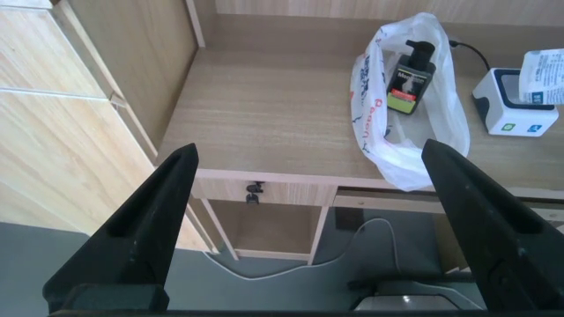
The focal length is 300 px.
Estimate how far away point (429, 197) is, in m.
0.565
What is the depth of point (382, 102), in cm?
44.2
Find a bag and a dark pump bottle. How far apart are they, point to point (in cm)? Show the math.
Bag: pixel (437, 122), depth ≈ 49.9 cm
Dark pump bottle: pixel (414, 71), depth ≈ 48.4 cm
Gap across the image ≈ 9.4 cm
Depth gap = 49.9 - 48.4 = 1.5 cm
Total distance = sqrt(gap across the image^2 + depth gap^2) = sqrt(9.4^2 + 1.5^2) = 9.5 cm
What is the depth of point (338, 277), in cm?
106.6
